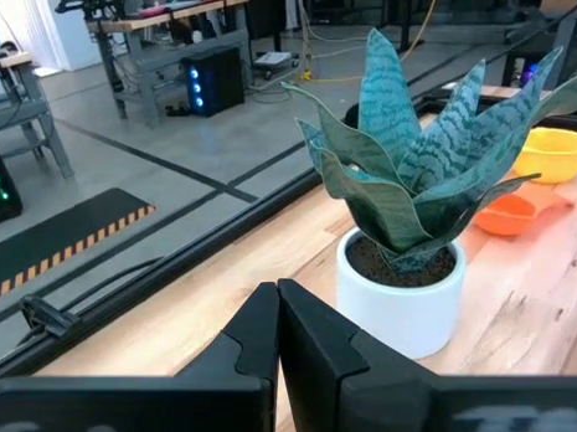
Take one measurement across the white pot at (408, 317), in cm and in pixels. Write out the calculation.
Physical size: about 9.2 cm
Opposite edges: (336, 286), (459, 304)
Size in pixels = sqrt((459 - 336)^2 + (304 - 286)^2) = 124 px
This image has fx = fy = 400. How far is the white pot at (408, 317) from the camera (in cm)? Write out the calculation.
Depth = focal length * physical size / size in pixels = 400 * 9.2 / 124 = 29.7 cm
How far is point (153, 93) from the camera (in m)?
3.207
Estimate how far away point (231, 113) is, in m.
3.421
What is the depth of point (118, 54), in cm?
339.9
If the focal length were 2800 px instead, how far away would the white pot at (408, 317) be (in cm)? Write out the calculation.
Depth = focal length * physical size / size in pixels = 2800 * 9.2 / 124 = 207.7 cm
